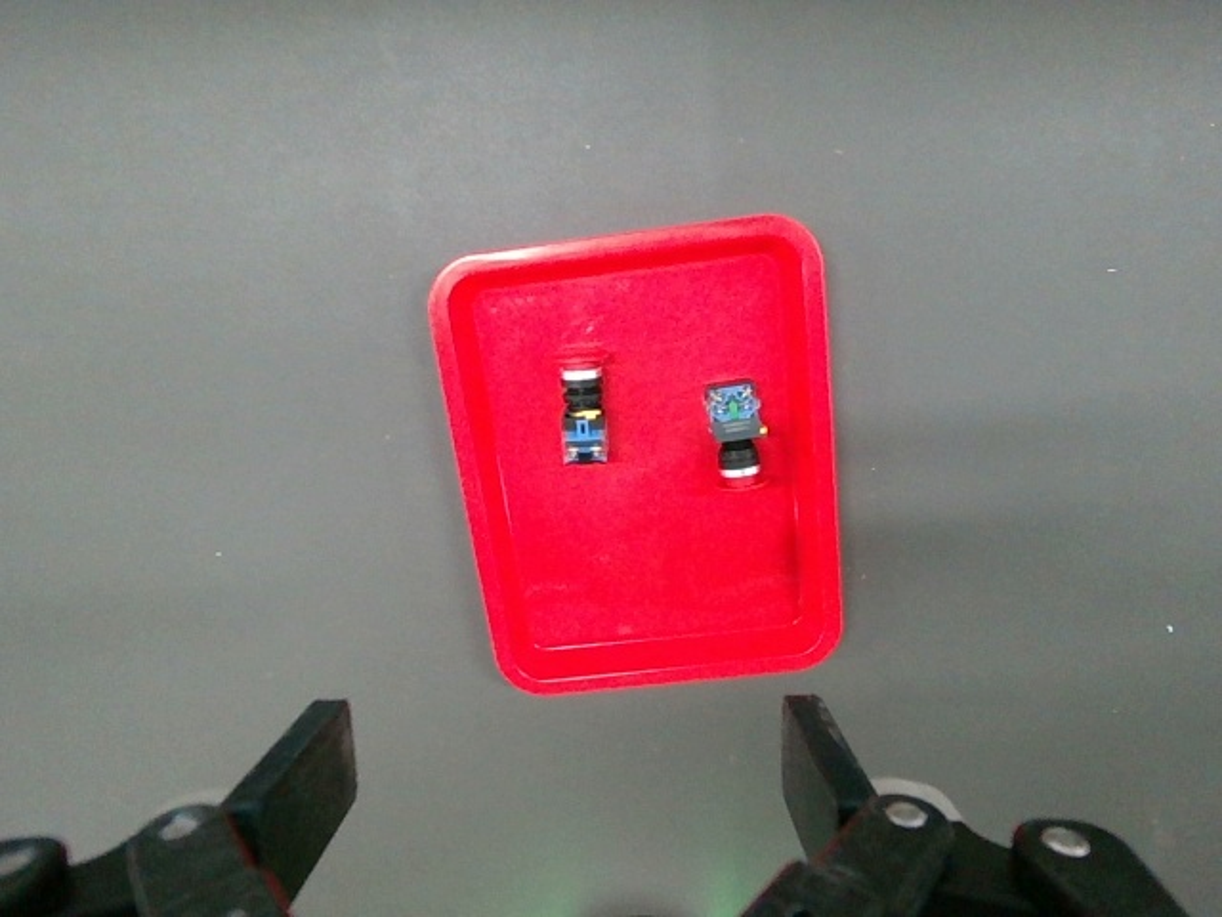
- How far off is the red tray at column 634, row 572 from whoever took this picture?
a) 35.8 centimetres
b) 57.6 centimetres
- b
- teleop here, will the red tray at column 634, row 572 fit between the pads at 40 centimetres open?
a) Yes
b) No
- a
